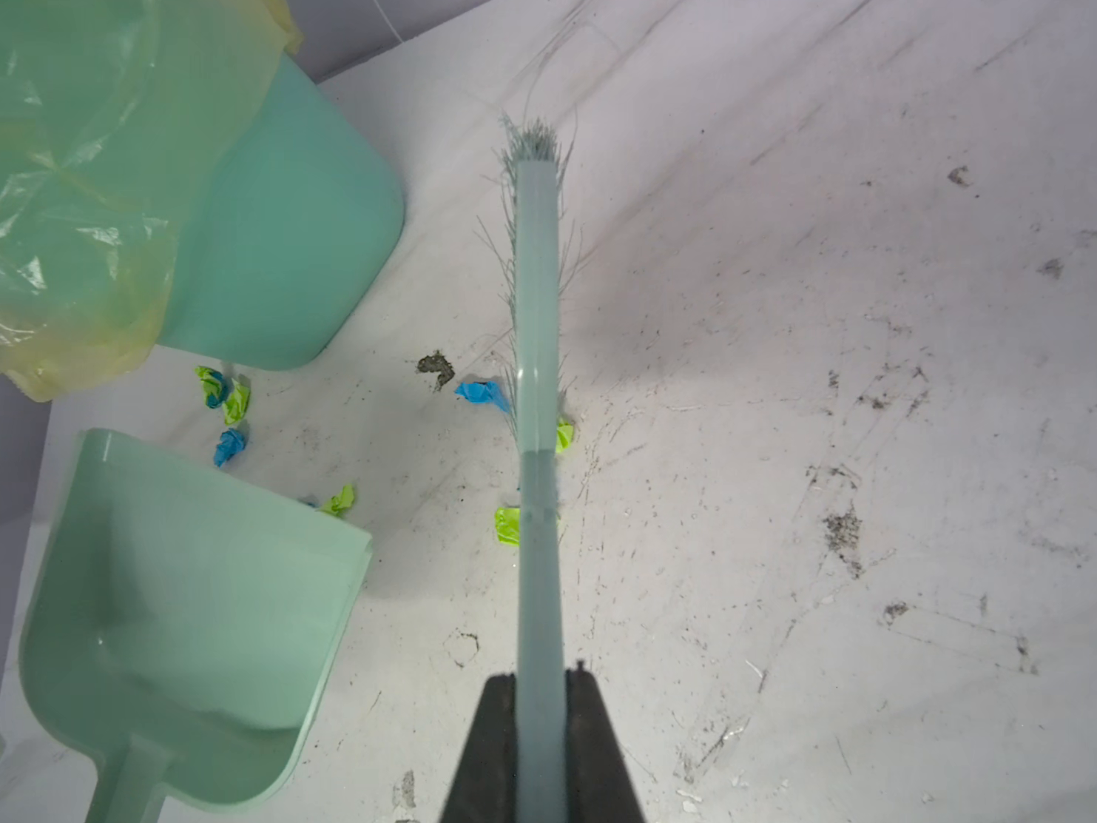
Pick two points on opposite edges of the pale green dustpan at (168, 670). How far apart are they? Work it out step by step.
True size ≈ 13.8 cm
Edge pixels: (27, 619), (310, 721)
Size in the image = √((310 - 27)² + (721 - 619)²) = 301 px
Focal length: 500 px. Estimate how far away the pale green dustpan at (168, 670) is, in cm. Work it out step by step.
Distance from the camera = focal length × true size / size in the image = 500 × 13.8 / 301 = 22.9 cm
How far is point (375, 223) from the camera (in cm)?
35.2
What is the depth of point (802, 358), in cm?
25.3
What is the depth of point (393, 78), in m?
0.42
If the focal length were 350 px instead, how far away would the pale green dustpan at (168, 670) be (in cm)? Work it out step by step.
Distance from the camera = focal length × true size / size in the image = 350 × 13.8 / 301 = 16.0 cm
